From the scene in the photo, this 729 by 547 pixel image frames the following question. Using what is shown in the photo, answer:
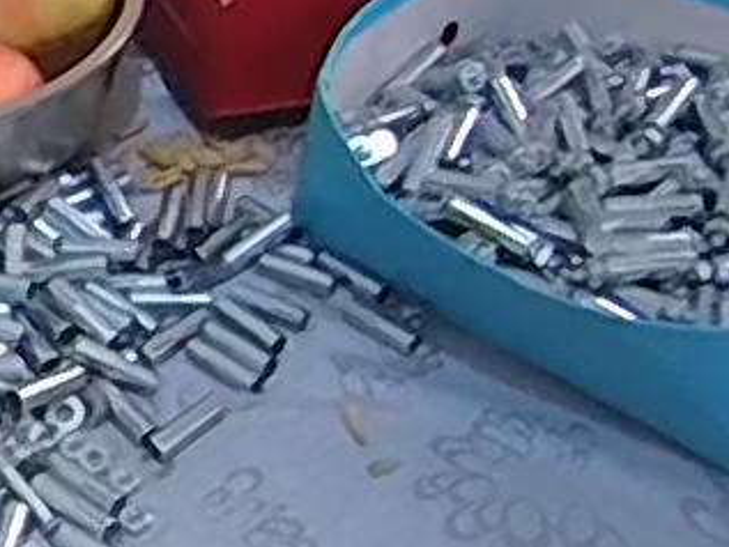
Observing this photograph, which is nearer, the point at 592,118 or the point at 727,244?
the point at 727,244

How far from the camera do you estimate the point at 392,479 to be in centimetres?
59.6

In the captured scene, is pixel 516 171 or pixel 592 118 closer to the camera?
pixel 516 171

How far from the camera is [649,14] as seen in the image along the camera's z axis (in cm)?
75.4

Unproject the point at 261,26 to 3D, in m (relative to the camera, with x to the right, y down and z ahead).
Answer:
(-0.052, -0.125, 0.703)

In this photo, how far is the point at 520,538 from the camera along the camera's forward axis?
57.3 cm

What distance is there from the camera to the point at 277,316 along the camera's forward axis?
2.156 feet

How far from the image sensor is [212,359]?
632 mm

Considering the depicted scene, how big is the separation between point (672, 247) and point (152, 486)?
0.246 metres

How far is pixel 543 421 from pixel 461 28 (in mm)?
270

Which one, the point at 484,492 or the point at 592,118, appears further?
the point at 592,118

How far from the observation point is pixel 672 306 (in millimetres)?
590

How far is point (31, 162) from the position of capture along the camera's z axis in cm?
69.2

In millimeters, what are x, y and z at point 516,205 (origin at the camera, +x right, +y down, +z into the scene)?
(64, -29, 594)

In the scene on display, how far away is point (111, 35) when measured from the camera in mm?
712

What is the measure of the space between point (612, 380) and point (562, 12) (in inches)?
10.39

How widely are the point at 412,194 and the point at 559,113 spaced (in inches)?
3.91

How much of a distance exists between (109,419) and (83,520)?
5.7 centimetres

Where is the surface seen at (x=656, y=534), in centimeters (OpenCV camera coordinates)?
(11.9, 10.6, 57.3)

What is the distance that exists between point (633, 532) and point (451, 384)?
0.109 m

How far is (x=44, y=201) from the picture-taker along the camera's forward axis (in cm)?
67.5
